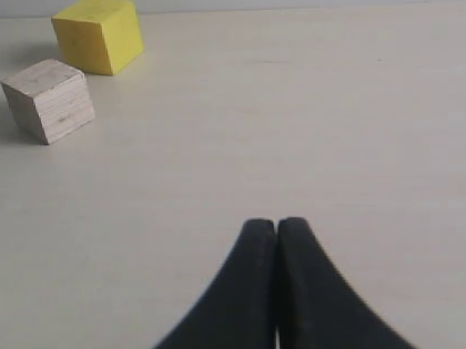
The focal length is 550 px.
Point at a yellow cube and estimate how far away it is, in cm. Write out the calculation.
Pixel: (97, 31)
Edges: (59, 45), (139, 27)
Apparent size = √((139 − 59)² + (45 − 27)²) = 82 px
Real size ≈ 8.3 cm
Depth = focal length × real size ÷ apparent size = 550 × 8.3 ÷ 82 = 55.7 cm
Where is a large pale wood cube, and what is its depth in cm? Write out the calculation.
Pixel: (47, 95)
Edges: (14, 117), (85, 83)
Apparent size = √((85 − 14)² + (117 − 83)²) = 79 px
Real size ≈ 6.9 cm
Depth = focal length × real size ÷ apparent size = 550 × 6.9 ÷ 79 = 48.0 cm
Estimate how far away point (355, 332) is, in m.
0.074
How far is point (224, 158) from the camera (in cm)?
44.1
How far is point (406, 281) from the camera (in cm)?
33.1
